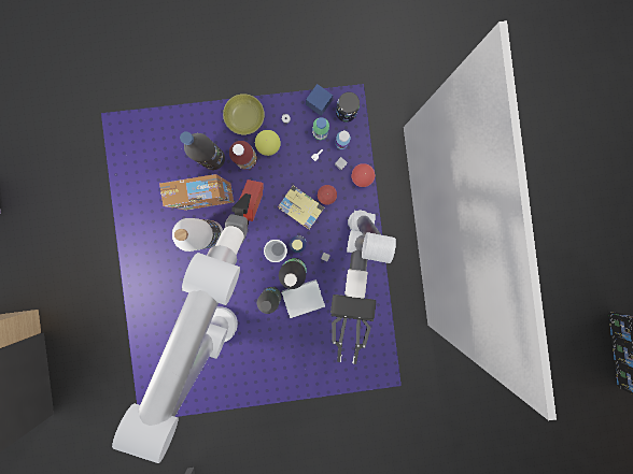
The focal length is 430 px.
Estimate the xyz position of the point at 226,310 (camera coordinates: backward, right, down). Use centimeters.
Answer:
(-135.2, -27.9, 22.7)

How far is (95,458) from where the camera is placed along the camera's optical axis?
2146mm

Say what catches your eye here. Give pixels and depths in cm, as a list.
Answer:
- bowl (243, 114): 137.0 cm
- jar (347, 106): 127.2 cm
- bottle (202, 151): 116.1 cm

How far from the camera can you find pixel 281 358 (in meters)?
1.386

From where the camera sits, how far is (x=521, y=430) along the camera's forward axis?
2.181m

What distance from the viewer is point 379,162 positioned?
2.150 metres

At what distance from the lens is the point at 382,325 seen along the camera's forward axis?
54.74 inches

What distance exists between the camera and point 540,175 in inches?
85.24

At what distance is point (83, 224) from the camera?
213.0 cm

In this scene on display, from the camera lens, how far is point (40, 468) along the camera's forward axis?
214.2 centimetres

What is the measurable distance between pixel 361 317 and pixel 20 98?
81.20 inches

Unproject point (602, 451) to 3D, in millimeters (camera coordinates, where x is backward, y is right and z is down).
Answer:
(-2189, 1454, 1095)

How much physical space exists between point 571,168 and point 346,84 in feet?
4.004

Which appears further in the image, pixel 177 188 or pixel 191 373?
pixel 177 188

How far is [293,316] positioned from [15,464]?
1810mm

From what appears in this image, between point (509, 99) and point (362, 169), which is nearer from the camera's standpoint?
point (509, 99)

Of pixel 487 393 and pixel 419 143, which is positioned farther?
pixel 487 393

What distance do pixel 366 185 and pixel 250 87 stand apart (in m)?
1.099
